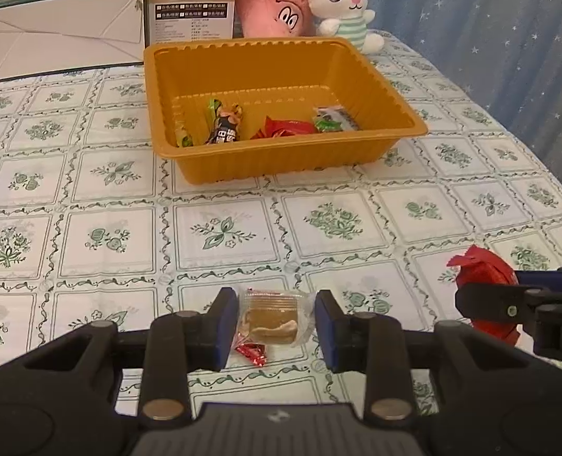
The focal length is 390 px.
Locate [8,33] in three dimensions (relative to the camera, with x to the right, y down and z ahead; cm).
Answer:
(-40.8, -28.3, 42.0)

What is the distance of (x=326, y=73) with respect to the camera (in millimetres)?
503

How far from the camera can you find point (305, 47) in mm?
472

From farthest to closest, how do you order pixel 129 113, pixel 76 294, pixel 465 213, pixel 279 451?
pixel 129 113 > pixel 465 213 > pixel 76 294 > pixel 279 451

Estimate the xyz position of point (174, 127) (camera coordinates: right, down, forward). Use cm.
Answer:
(-11.7, -11.0, 40.9)

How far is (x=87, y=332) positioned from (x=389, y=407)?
0.073 m

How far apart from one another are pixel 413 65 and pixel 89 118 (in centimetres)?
55.2

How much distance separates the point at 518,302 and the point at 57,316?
0.296 meters

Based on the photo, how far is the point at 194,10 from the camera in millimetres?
510

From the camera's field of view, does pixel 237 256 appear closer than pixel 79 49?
Yes

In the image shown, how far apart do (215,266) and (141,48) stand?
392 mm

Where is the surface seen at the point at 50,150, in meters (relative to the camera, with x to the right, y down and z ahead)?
(-0.255, -0.083, 0.371)

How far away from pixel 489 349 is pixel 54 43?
620mm

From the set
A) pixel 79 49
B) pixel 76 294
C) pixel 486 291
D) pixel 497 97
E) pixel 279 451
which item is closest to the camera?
pixel 279 451

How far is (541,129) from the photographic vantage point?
3.346ft

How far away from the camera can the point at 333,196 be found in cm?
38.0

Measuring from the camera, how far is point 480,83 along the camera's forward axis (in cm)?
88.8

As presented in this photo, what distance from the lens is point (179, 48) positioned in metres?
0.421

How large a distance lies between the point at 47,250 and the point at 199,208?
0.144 meters

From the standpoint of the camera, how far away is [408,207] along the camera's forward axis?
0.381 m

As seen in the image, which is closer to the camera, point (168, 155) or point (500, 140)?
point (168, 155)

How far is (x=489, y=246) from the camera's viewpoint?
357 mm
